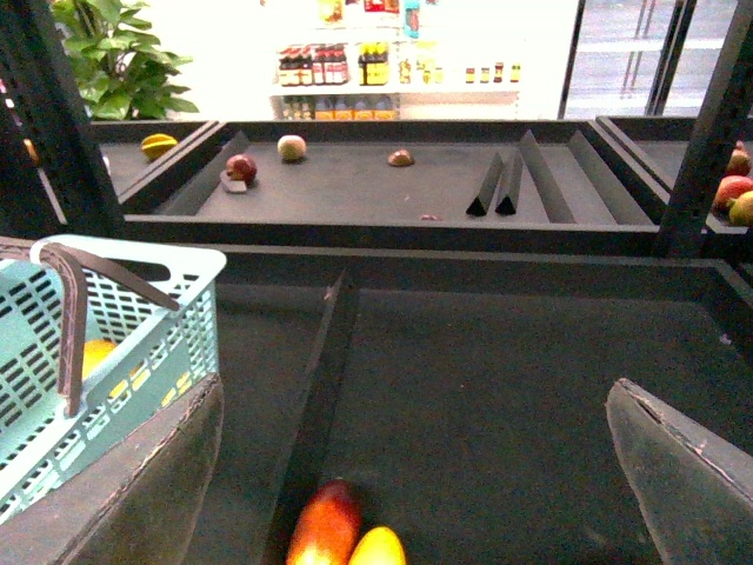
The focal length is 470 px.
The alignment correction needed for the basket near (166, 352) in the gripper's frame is 215 mm left and 214 mm down.
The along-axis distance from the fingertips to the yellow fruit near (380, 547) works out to 175 mm.
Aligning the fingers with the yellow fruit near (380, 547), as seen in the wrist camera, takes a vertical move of 351 mm down.
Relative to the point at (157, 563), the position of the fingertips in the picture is higher.
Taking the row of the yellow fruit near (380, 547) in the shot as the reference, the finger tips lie above it.
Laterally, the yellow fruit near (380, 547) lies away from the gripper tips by 5 mm left.
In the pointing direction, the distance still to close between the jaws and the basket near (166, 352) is 288 mm.
